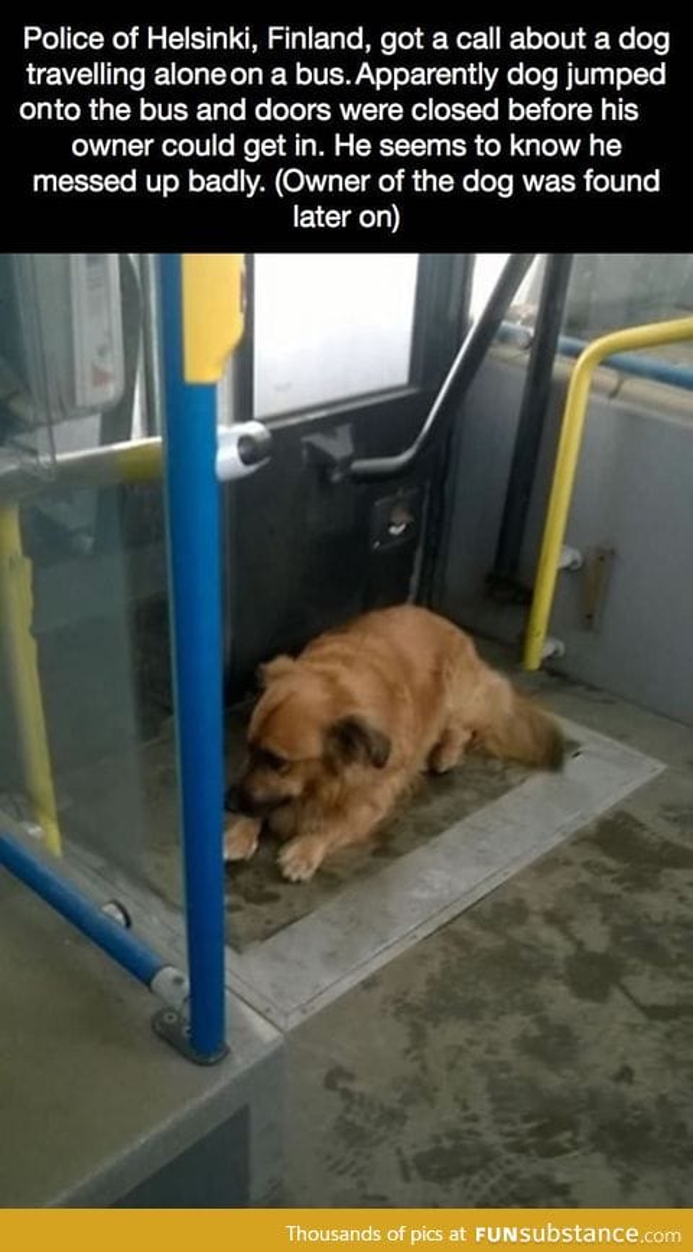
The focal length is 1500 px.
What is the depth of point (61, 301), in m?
1.883
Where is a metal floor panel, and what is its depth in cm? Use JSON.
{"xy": [435, 883], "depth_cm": 264.7}
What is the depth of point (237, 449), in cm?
175.8
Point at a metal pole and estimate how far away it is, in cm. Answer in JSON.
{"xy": [197, 666], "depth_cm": 171.2}
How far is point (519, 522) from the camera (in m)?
3.349
